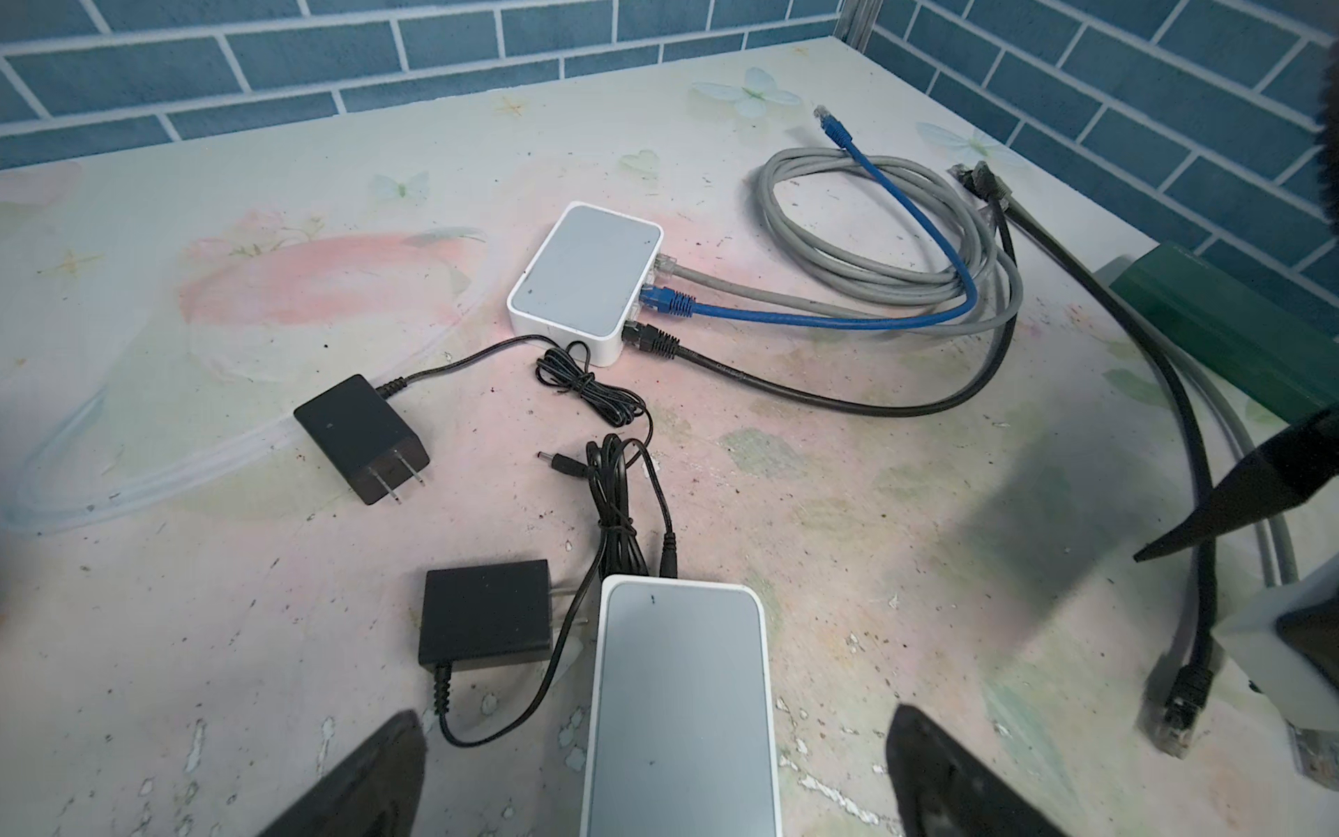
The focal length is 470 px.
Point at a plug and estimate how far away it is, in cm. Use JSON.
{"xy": [360, 431], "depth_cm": 22.2}
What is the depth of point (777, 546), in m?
0.24
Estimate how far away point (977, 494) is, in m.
0.27
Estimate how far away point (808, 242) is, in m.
0.34
